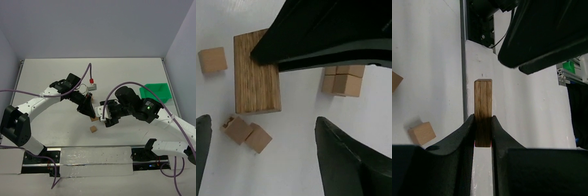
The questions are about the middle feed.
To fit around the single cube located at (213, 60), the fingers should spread 0.032 meters.
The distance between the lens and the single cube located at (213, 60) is 0.332 meters.
